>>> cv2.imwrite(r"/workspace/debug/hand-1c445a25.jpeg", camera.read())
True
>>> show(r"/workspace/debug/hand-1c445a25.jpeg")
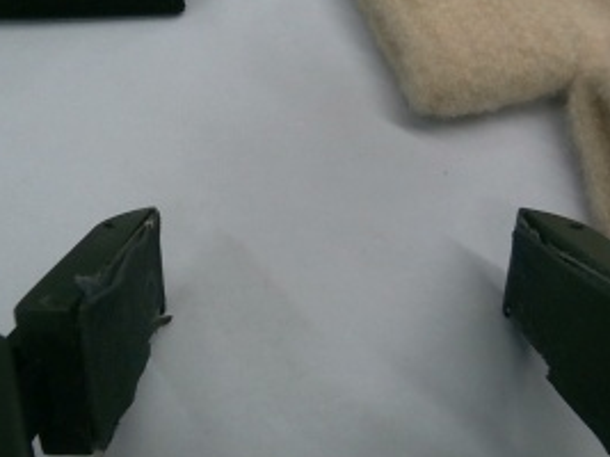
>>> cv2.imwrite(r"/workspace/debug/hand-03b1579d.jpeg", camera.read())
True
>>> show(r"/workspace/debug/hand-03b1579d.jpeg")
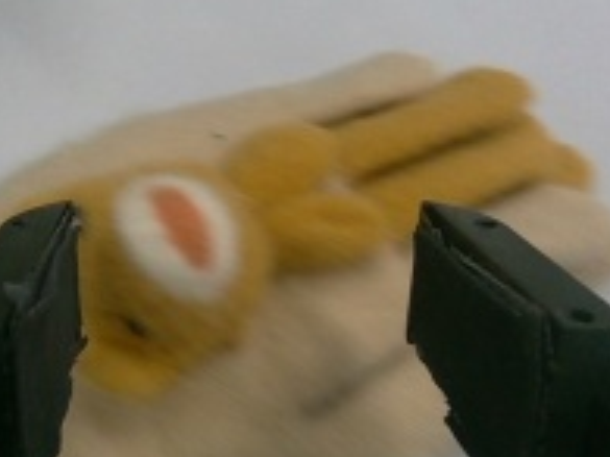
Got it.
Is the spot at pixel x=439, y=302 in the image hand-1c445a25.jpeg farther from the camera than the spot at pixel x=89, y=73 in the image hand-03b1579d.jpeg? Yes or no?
no
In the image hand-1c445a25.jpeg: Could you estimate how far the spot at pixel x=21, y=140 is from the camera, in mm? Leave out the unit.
124
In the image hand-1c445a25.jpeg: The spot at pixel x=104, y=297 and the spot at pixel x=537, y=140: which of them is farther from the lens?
spot at pixel x=537, y=140
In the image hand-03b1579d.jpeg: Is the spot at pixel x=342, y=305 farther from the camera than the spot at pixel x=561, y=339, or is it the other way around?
spot at pixel x=342, y=305
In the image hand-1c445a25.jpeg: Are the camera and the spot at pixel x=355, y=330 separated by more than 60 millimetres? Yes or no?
yes
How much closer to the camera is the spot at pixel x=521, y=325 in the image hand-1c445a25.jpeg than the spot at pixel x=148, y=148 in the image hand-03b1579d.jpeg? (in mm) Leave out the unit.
85
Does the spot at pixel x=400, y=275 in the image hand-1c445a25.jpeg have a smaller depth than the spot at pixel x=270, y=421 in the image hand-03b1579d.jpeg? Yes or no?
yes
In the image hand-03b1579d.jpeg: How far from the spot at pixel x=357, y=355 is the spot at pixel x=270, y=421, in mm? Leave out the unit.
24
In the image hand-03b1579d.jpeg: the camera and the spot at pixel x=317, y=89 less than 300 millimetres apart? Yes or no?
yes
